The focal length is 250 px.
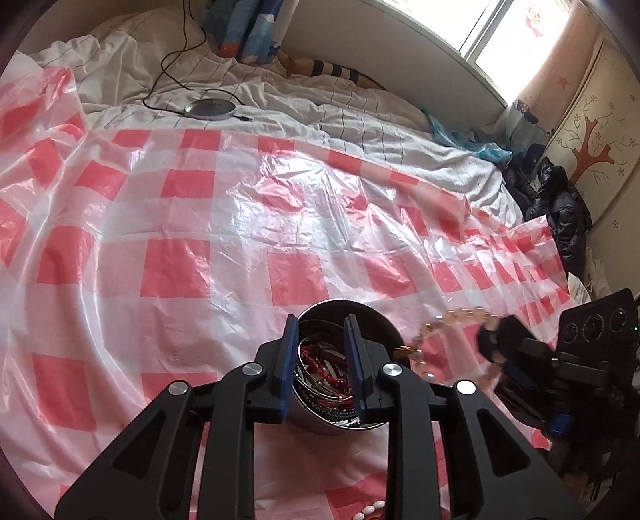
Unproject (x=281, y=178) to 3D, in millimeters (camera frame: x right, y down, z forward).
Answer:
(-46, -104, 300)

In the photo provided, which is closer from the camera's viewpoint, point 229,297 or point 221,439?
point 221,439

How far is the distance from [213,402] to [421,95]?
47.39 inches

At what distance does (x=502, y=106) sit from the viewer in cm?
85.3

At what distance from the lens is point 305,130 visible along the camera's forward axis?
1.464 ft

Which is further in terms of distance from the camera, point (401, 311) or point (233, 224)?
point (401, 311)

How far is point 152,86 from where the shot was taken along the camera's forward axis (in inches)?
14.25

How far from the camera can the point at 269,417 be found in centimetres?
6.3

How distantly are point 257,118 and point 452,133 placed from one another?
1.035m

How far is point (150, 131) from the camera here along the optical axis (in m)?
0.272

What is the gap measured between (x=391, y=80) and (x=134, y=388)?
3.749 feet

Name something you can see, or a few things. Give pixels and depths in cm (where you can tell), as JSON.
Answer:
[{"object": "red-and-white checked plastic sheet", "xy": [180, 224], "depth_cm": 19.7}, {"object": "round metal tin", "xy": [320, 416], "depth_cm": 12.3}, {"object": "round grey disc", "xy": [211, 108], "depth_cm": 37.4}, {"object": "black cable", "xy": [175, 55]}]

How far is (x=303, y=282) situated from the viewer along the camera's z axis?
232 mm

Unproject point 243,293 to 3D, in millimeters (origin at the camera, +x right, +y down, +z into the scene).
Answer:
(-60, 27, 193)

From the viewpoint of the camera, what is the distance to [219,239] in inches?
8.15

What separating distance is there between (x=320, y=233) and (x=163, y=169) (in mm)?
204

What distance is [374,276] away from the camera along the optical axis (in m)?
0.274

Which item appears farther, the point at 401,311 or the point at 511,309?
the point at 511,309
